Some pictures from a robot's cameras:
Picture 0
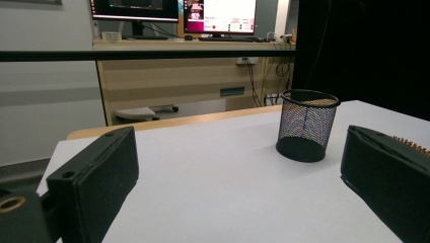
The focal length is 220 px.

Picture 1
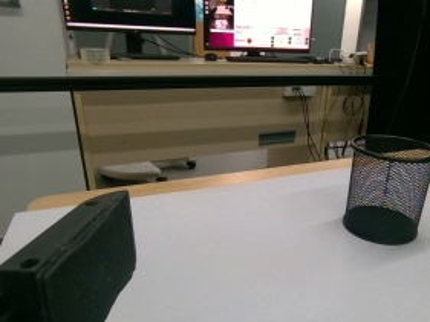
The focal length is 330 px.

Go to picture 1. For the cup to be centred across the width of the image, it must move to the left.
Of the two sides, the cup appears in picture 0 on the right.
